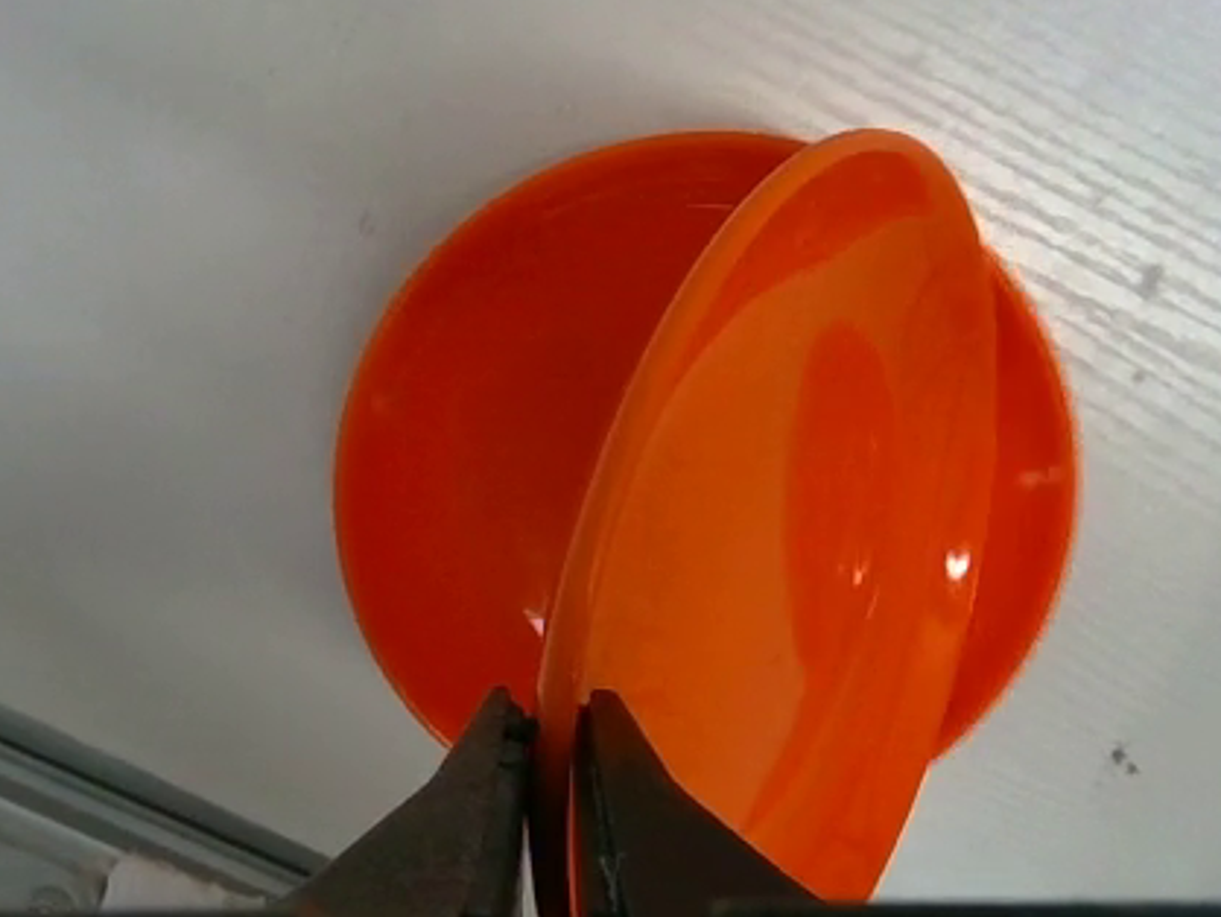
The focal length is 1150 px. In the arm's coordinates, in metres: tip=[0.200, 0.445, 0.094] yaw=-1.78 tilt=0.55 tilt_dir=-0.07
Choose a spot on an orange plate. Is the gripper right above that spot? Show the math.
Orange plate: pixel (769, 576)
Going straight down, the gripper lands at: (545, 713)
Error right in the image ≈ 0.032 m
Error up in the image ≈ 0.006 m
Image right, in the arm's axes = (cos(yaw), sin(yaw)) = (cos(-1.78), sin(-1.78)) = (-0.208, -0.978)
Image up, in the arm's axes = (-sin(yaw), cos(yaw)) = (0.978, -0.208)
Move = error right × image right + error up × image up = 0.032 × (-0.208, -0.978) + 0.006 × (0.978, -0.208) = (-0.001, -0.033) m
New position = tip + move = (0.200, 0.445) + (-0.001, -0.033) = (0.199, 0.412) m
Length of the move = √((-0.001)² + (-0.033)²) = 0.033 m
Lined up (within 0.02 m)? 0.033 ≥ 0.02, so no
